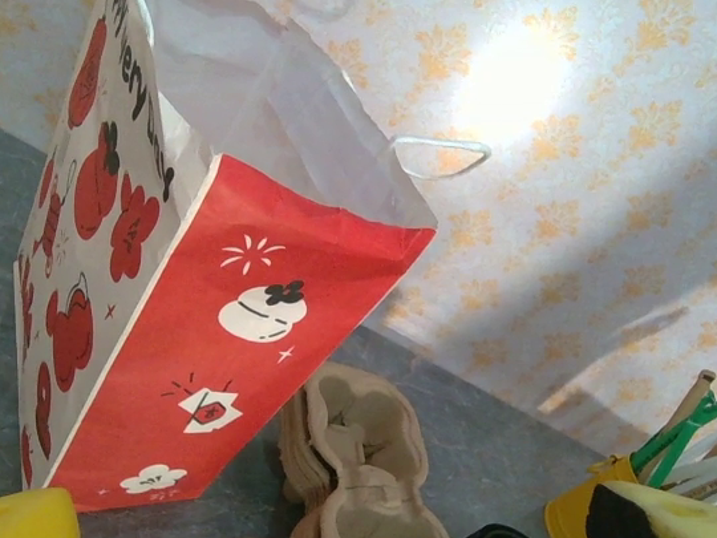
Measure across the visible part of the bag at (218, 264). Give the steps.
Actual span: about 31.8 cm
Endpoints: (144, 502), (293, 25)
Span in pixels = sqrt((293 - 144)^2 + (502 - 25)^2) = 500 px
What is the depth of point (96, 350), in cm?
22.3
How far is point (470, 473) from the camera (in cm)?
56.1
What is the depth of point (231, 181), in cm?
16.7
